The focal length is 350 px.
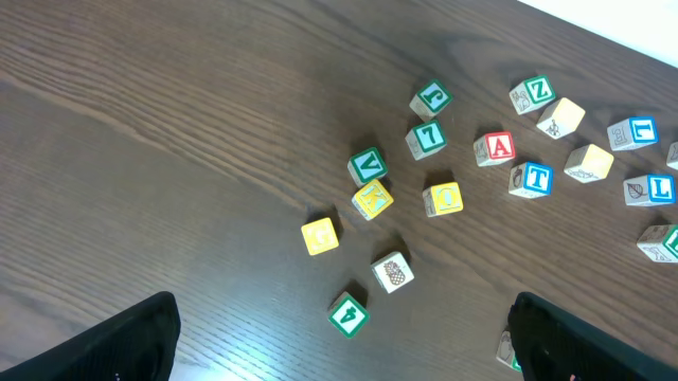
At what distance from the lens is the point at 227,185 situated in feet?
1.211

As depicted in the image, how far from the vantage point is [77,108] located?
1.220ft

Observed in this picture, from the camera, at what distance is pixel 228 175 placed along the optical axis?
37.1cm

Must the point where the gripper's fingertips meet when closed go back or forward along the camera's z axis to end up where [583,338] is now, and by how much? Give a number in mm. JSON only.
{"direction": "back", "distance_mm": 27}

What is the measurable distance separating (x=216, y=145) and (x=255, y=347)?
8.50 inches

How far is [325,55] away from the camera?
402mm

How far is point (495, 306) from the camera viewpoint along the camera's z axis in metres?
0.368

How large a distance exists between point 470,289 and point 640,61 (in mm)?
364

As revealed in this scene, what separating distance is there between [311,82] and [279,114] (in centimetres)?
5.4

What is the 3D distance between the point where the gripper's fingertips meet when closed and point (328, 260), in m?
0.272

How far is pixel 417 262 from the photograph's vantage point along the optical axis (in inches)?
14.55

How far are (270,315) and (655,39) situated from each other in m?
0.550

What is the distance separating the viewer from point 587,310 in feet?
1.227

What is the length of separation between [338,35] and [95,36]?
277 millimetres

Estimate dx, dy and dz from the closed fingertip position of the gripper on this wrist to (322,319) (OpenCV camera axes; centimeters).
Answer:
(-1.9, 9.8, 25.9)

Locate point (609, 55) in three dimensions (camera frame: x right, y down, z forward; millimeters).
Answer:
(337, -170, 428)

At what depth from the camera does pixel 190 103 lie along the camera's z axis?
1.251 feet

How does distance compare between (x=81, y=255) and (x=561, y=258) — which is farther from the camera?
(x=561, y=258)

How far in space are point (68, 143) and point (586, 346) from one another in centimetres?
46.1

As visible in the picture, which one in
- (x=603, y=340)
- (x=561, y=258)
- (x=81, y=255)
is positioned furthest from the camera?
(x=561, y=258)

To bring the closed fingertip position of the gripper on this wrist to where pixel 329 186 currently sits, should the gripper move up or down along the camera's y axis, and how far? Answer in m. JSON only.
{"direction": "up", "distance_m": 0.038}

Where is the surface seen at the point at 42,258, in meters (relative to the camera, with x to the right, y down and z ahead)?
(-0.302, 0.069, 0.345)

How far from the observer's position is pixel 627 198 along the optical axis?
15.54 inches

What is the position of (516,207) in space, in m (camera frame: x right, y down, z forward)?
(0.198, 0.019, 0.387)

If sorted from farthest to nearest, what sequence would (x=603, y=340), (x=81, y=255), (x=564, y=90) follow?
(x=564, y=90) > (x=81, y=255) > (x=603, y=340)

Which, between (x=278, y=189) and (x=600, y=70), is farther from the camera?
(x=600, y=70)
